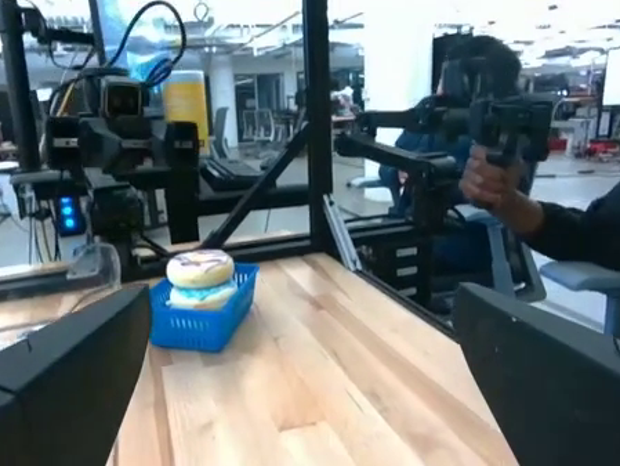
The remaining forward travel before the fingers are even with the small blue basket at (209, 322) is 0.326 meters.
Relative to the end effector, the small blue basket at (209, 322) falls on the left.
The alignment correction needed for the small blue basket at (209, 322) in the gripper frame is 0.071 meters left and 0.216 meters down.
